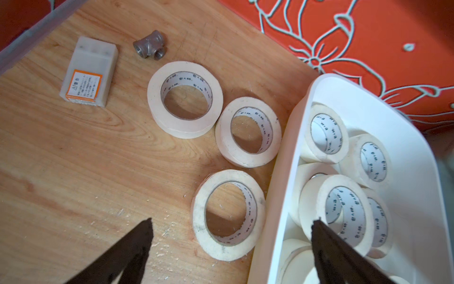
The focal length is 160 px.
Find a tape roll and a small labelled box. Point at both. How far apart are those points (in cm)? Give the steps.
Tape roll: pixel (180, 73), depth ≈ 26.3 cm
Small labelled box: pixel (87, 80), depth ≈ 22.9 cm
Gap in the image plane ≈ 12.6 cm
Depth gap = 26.3 - 22.9 = 3.4 cm
Distance = sqrt(gap in the image plane^2 + depth gap^2) = sqrt(12.6^2 + 3.4^2) = 13.1 cm
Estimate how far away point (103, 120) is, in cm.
23.9
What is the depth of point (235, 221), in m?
0.261
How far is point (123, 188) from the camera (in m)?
0.225
